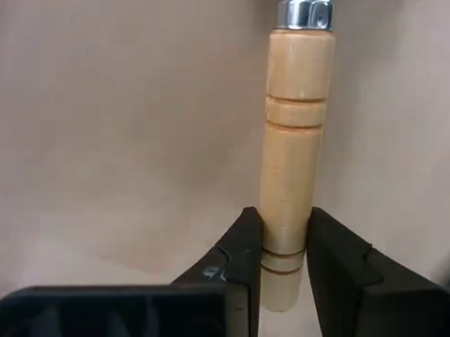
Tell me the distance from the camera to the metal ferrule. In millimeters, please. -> 72 millimeters
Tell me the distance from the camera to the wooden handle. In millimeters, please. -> 72 millimeters
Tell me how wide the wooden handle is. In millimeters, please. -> 15 millimeters
